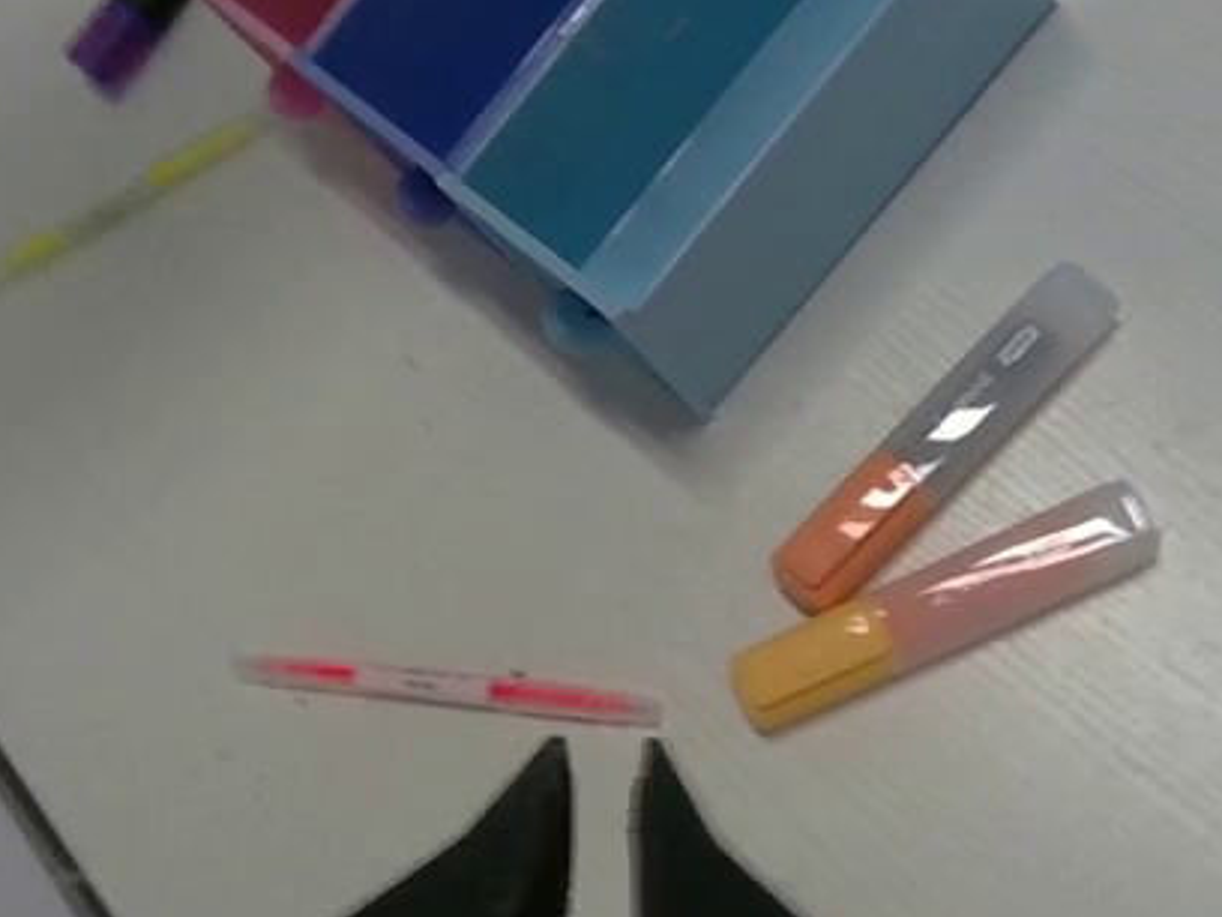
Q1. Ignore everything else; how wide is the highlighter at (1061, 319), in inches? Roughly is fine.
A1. 1in

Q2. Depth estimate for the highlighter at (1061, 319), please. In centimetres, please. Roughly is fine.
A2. 32cm

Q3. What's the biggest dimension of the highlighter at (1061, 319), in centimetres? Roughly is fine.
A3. 12cm

